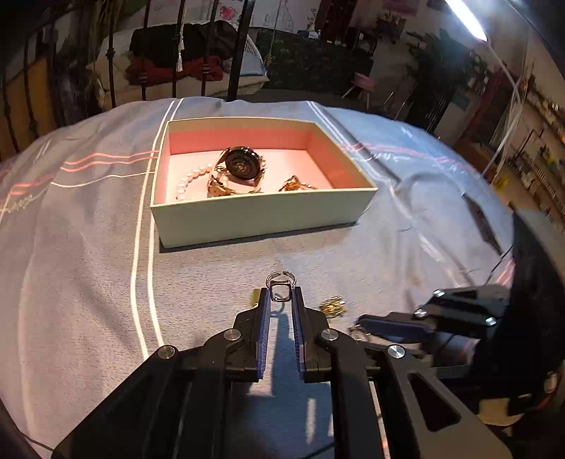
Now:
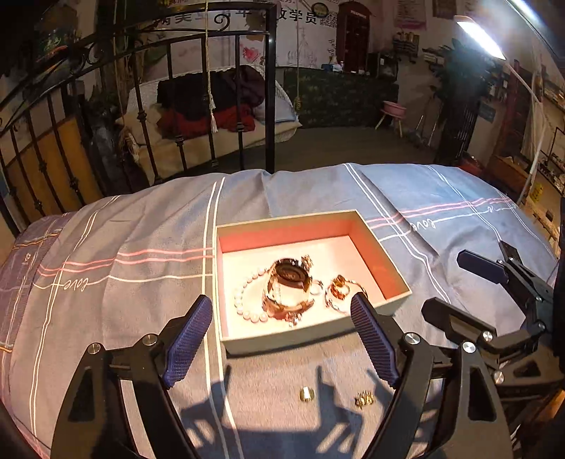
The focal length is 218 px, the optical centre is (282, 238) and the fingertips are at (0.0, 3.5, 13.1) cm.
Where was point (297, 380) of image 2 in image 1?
[244, 278]
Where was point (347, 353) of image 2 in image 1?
[308, 251]
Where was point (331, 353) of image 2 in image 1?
[286, 249]
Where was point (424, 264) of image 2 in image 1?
[386, 186]
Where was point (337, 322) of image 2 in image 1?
[290, 196]
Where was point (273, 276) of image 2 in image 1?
[222, 172]
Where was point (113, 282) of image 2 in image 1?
[55, 188]
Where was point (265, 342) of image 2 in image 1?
[206, 221]
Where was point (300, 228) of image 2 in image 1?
[256, 132]
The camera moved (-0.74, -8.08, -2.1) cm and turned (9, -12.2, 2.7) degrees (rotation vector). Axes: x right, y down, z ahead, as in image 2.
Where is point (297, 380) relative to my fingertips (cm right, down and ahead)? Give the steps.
Match in image 1: (244, 278)
Lens distortion: too large to triangulate
Estimated depth ~ 17.4 cm
Right of the camera ~ 1.5 cm
Down from the camera ~ 13.6 cm
Offset = (right, down, depth) - fingertips = (1.5, 13.6, 17.4) - (0.0, 3.5, 13.1) = (1.5, 10.1, 4.3) cm
Between the fingers? no
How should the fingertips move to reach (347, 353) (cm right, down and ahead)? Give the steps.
Match in image 1: (308, 251)
Lens distortion: too large to triangulate
Estimated depth ~ 19.5 cm
Right of the camera ~ 6.7 cm
Down from the camera ~ 11.9 cm
Offset = (right, down, depth) - fingertips = (6.7, 11.9, 19.5) - (0.0, 3.5, 13.1) = (6.7, 8.4, 6.4) cm
Between the fingers? no
